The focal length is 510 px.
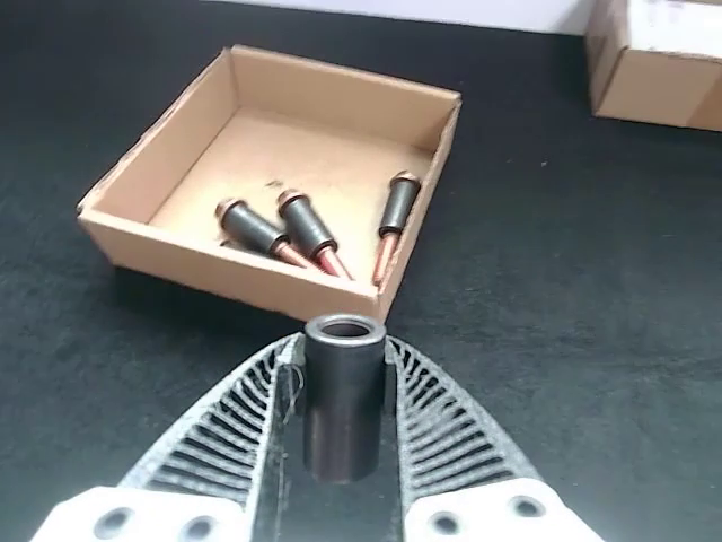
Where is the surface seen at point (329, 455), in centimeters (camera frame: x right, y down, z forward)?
(-0.6, 4.7, 12.5)

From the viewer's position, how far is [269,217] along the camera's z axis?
0.305m

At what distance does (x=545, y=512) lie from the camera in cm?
7.6

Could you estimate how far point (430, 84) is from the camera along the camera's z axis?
391 mm

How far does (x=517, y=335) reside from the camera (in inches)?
10.20

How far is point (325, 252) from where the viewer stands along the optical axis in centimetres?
26.8

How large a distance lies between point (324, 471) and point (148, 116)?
0.317 metres

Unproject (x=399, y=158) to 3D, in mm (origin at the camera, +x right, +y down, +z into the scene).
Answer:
(29, -68, 334)

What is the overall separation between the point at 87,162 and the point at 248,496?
1.044 ft

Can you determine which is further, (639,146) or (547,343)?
(639,146)

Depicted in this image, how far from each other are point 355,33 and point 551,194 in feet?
0.737

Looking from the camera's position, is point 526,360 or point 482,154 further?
point 482,154

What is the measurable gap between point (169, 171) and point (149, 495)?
0.262m

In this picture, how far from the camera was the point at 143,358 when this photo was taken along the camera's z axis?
0.843ft

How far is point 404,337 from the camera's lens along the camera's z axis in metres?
0.260

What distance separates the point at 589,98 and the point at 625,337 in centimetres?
20.2

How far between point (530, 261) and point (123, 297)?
22.4 cm

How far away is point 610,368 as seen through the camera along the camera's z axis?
24.7 cm

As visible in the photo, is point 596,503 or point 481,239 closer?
point 596,503

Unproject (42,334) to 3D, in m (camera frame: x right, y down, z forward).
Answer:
(-0.161, 0.037, 0.264)

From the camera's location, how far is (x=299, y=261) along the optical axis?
0.267m
